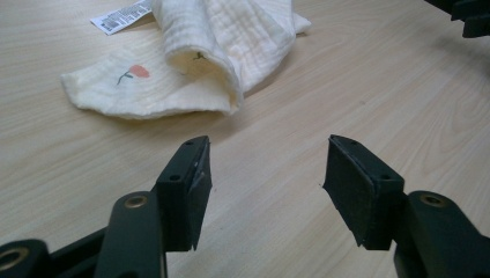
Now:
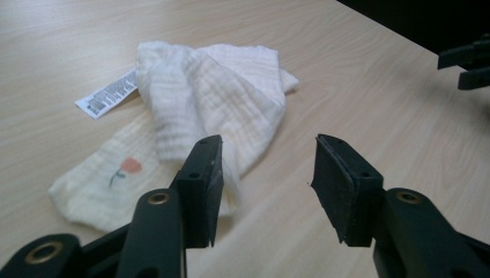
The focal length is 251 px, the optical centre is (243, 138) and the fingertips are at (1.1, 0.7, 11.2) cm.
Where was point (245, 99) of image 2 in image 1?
[254, 21]
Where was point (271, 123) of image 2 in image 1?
[278, 47]
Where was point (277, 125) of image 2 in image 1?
[285, 53]
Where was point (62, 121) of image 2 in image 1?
[77, 33]
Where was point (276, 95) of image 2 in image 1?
[287, 27]
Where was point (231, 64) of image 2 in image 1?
out of view
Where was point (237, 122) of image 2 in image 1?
[245, 45]
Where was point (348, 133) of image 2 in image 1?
[357, 76]
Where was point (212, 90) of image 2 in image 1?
[222, 10]
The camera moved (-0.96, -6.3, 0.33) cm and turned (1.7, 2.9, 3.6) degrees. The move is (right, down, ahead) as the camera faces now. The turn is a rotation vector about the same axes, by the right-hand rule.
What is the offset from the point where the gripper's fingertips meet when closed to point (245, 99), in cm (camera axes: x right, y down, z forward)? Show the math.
In image 1: (254, 21)
Lens distortion: small
With the camera's turn undone = (254, 21) rotated by (-1.7, -2.9, -3.6) degrees = (234, 30)
Parallax in y = 30 − 99 = -69 px
Pixels from centre = 30 − 138 = -108 px
Depth = (focal length × move down − pixels from centre × move ahead) / parallax = (251 × (-6.3) − (-108) × 0.33) / (-69) = (-1581.3 − (-35.64)) / (-69) = -1545.66 / (-69) = 22.4 cm
Right of the camera = (x − centre x) × depth / focal length = (245 − 243) × 22.4 / 251 = 0.2 cm
Down from the camera = (y − centre y) × depth / focal length = (99 − 138) × 22.4 / 251 = -3.5 cm
From the fingertips = (right, down, depth) − fingertips = (0.2, -3.5, 22.4) − (1.1, 0.7, 11.2) = (-0.9, -4.2, 11.2) cm
Between the fingers? no
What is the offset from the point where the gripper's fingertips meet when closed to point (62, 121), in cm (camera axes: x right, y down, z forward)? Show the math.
In image 1: (77, 33)
Lens distortion: small
With the camera's turn undone = (77, 33) rotated by (-1.7, -2.9, -3.6) degrees = (54, 49)
Parallax in y = 49 − 121 = -72 px
Pixels from centre = 49 − 138 = -89 px
Depth = (focal length × move down − pixels from centre × move ahead) / parallax = (251 × (-6.3) − (-89) × 0.33) / (-72) = (-1581.3 − (-29.37)) / (-72) = -1551.93 / (-72) = 21.6 cm
Right of the camera ≈ -15.8 cm
Down from the camera ≈ -1.5 cm
From the fingertips = (right, down, depth) − fingertips = (-15.8, -1.5, 21.6) − (1.1, 0.7, 11.2) = (-16.9, -2.2, 10.4) cm
Between the fingers? no
